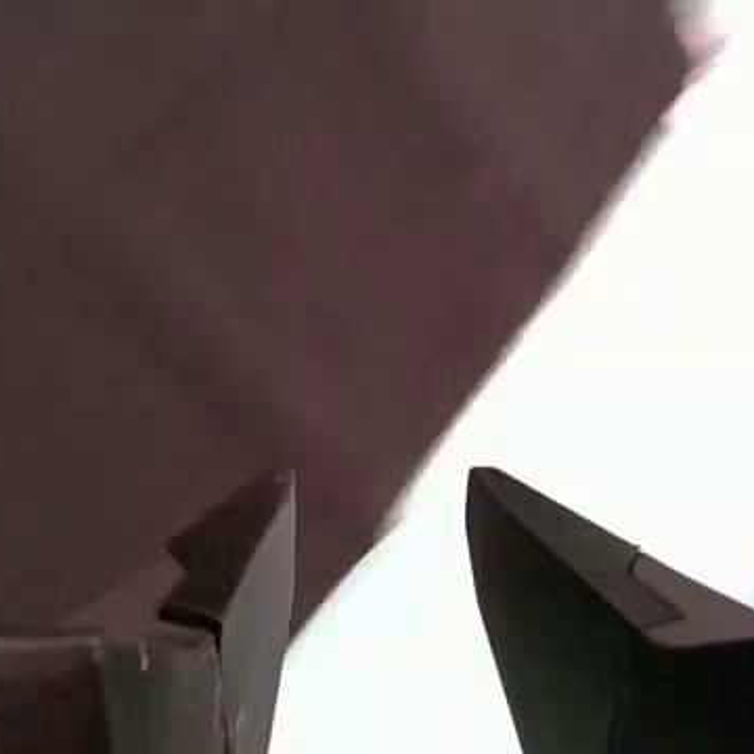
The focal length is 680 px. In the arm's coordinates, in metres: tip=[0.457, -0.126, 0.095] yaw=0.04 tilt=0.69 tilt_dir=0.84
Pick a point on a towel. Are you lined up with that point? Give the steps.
Towel: at (55, 273)
Where the gripper would land if it went straight down: (211, 480)
Error right in the image ≈ -0.040 m
Error up in the image ≈ 0.049 m
Image right, in the arm's axes = (cos(yaw), sin(yaw)) = (cos(0.04), sin(0.04)) = (0.999, 0.040)
Image up, in the arm's axes = (-sin(yaw), cos(yaw)) = (-0.040, 0.999)
Move = error right · image right + error up · image up = -0.040 · (0.999, 0.040) + 0.049 · (-0.040, 0.999) = (-0.042, 0.047) m
New position = tip + move = (0.457, -0.126) + (-0.042, 0.047) = (0.415, -0.079) m
Distance to move = √((-0.042)² + 0.047²) = 0.063 m
Lined up (within 0.02 m)? 0.063 ≥ 0.02, so no
